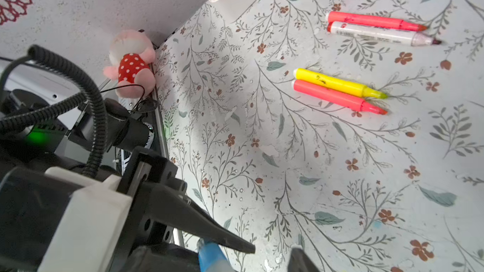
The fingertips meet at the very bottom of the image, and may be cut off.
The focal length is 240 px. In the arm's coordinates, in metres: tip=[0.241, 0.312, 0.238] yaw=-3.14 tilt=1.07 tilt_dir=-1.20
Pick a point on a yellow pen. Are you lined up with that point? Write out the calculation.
Yellow pen: pixel (349, 87)
Spot straight below the gripper: (331, 261)
Error right in the image ~ 0.063 m
Error up in the image ~ 0.180 m
Image right, in the arm's axes = (cos(yaw), sin(yaw)) = (cos(-3.14), sin(-3.14)) = (-1.000, -0.002)
Image up, in the arm's axes = (-sin(yaw), cos(yaw)) = (0.002, -1.000)
Move = error right * image right + error up * image up = 0.063 * (-1.000, -0.002) + 0.180 * (0.002, -1.000) = (-0.063, -0.180) m
Target = tip + move = (0.241, 0.312) + (-0.063, -0.180) = (0.178, 0.132) m
Distance to move = sqrt((-0.063)**2 + (-0.180)**2) = 0.191 m
Lined up (within 0.02 m)? 0.191 >= 0.02, so no
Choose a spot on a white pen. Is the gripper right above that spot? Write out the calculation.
White pen: pixel (408, 38)
Spot straight below the gripper: (331, 261)
Error right in the image ~ 0.136 m
Error up in the image ~ 0.216 m
Image right, in the arm's axes = (cos(yaw), sin(yaw)) = (cos(-3.14), sin(-3.14)) = (-1.000, -0.002)
Image up, in the arm's axes = (-sin(yaw), cos(yaw)) = (0.002, -1.000)
Move = error right * image right + error up * image up = 0.136 * (-1.000, -0.002) + 0.216 * (0.002, -1.000) = (-0.136, -0.216) m
Target = tip + move = (0.241, 0.312) + (-0.136, -0.216) = (0.105, 0.096) m
Distance to move = sqrt((-0.136)**2 + (-0.216)**2) = 0.255 m
Lined up (within 0.02 m)? 0.255 >= 0.02, so no
